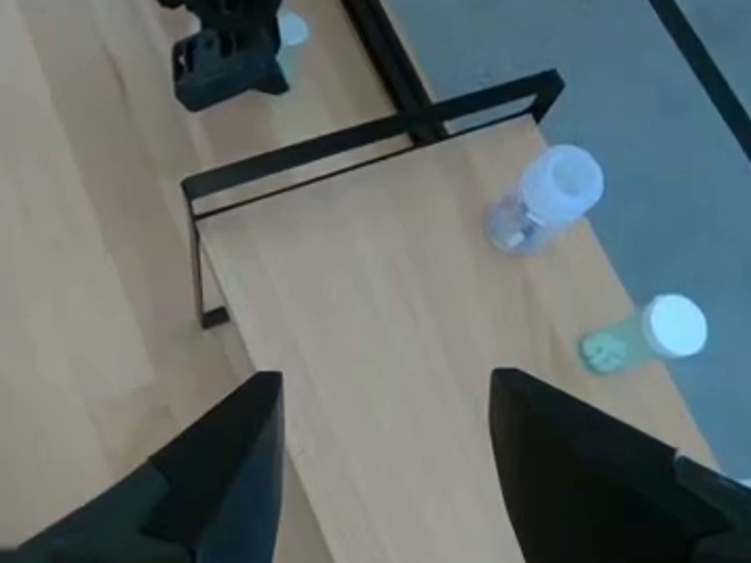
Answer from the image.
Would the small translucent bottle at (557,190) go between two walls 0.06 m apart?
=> yes
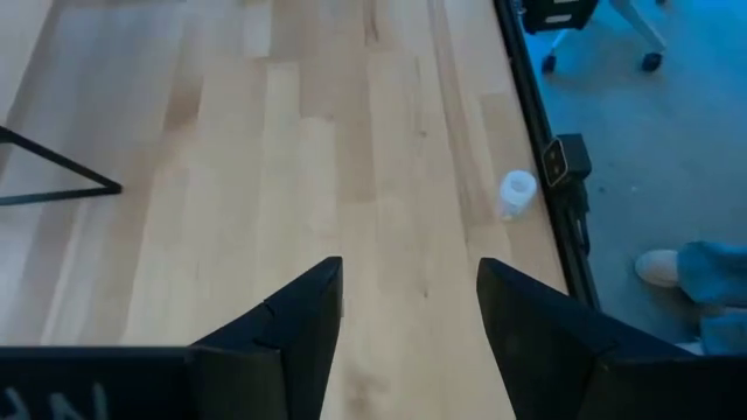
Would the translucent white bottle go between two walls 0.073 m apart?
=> yes
